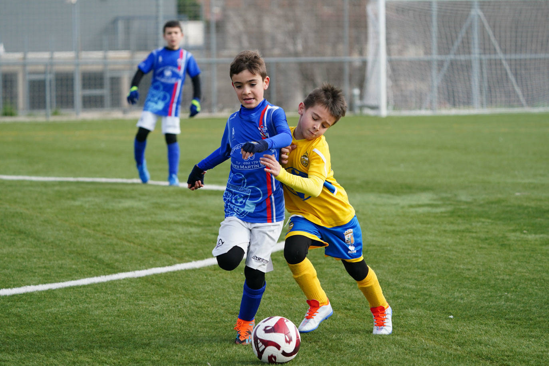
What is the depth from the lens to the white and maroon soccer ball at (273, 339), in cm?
592.6
